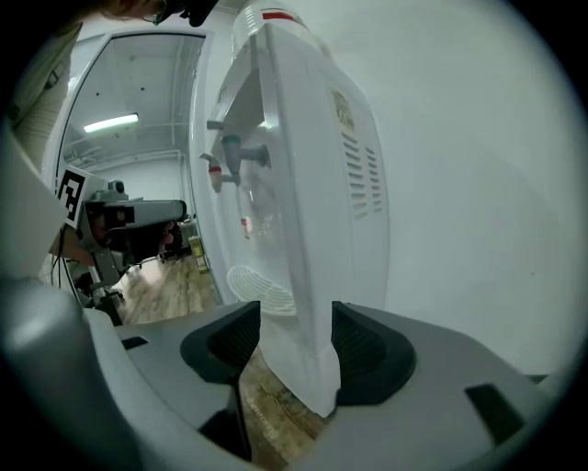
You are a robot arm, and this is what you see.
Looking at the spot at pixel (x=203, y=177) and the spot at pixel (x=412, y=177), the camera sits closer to the spot at pixel (x=412, y=177).
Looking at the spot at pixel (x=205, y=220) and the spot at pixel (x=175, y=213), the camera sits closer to the spot at pixel (x=175, y=213).
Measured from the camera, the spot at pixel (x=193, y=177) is 0.636 m away.
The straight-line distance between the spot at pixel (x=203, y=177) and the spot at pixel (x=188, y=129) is 0.338 m.
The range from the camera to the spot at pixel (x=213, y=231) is 0.700 m.
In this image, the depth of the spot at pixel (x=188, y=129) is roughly 0.575 m.
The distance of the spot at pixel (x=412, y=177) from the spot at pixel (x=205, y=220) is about 0.858 m.
